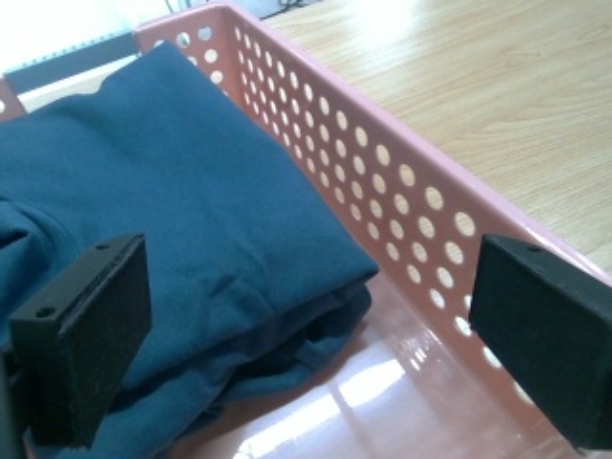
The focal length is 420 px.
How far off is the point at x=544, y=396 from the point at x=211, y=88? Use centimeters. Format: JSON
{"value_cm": 21.1}

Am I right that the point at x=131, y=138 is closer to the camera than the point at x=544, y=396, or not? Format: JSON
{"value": false}

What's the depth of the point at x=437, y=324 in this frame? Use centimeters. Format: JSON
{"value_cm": 18.9}

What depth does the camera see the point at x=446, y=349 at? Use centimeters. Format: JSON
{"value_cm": 18.8}

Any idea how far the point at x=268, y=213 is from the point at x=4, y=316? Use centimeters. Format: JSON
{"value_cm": 10.6}

